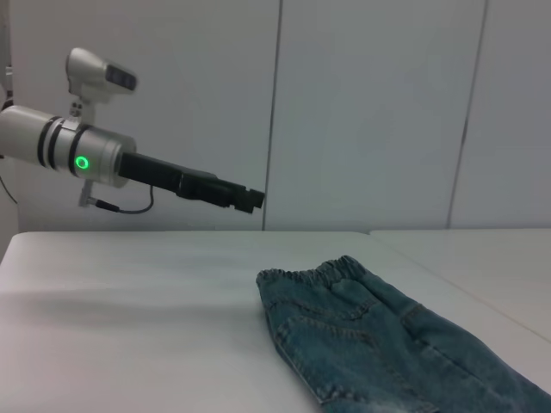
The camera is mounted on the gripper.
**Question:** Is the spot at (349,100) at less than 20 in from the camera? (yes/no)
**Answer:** No

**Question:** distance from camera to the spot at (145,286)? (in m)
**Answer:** 0.630 m or so.

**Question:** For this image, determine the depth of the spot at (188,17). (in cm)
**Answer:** 75.2 cm or so.

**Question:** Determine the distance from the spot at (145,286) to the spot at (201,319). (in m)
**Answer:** About 0.109 m, straight-line.

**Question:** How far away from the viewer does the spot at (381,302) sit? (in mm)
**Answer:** Roughly 576 mm from the viewpoint.

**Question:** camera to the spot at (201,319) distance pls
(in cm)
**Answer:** Maybe 55.7 cm.

